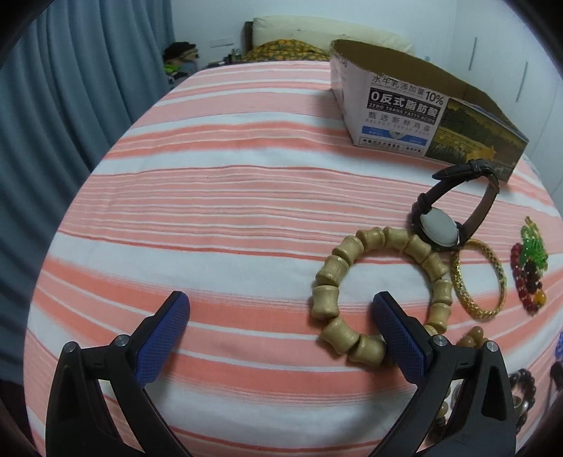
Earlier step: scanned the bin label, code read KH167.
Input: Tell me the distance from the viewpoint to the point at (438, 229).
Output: Estimated at 114 millimetres.
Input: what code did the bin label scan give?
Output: The bin label scan gave KH167.
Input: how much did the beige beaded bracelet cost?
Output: can't tell from the photo
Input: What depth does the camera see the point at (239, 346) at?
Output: 87 millimetres from the camera.
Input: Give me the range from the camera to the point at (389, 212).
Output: About 131 millimetres.
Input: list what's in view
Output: A striped cloth-covered table with a cardboard box, a beige beaded bracelet, a black cuff with a round face, a gold-coloured bangle and other beaded jewellery, plus the gripper's blue-tipped fingers and a curtain.
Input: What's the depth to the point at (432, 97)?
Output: The camera is 118 millimetres from the point at (432, 97).
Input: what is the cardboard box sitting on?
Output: the striped tablecloth
